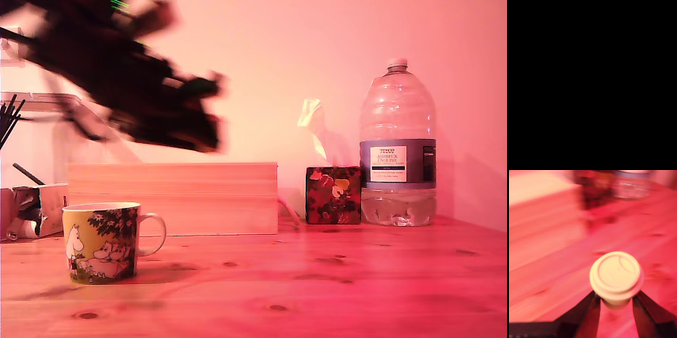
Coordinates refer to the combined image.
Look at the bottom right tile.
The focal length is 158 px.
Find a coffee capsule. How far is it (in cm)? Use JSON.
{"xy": [616, 274], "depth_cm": 10.4}
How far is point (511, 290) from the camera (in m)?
0.303
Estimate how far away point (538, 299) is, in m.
0.291
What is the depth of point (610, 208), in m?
0.513
